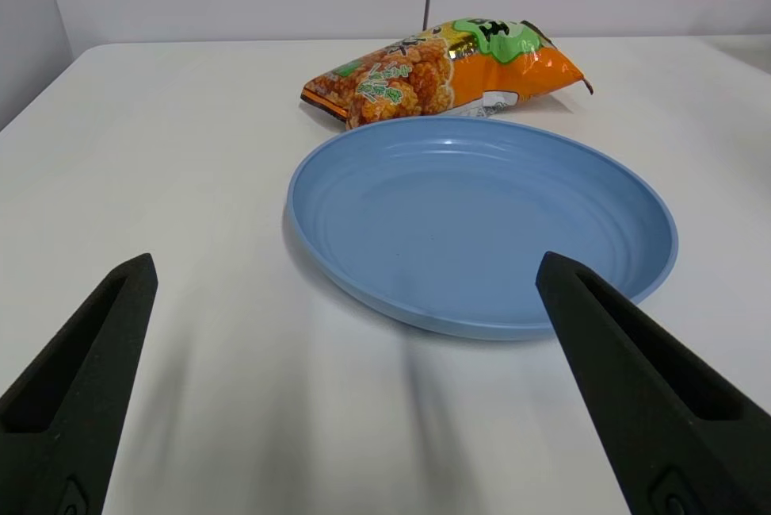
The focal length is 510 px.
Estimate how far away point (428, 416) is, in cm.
19.8
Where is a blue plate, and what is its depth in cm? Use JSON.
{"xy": [481, 215], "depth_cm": 29.4}
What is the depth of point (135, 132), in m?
0.39
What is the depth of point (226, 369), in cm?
21.7
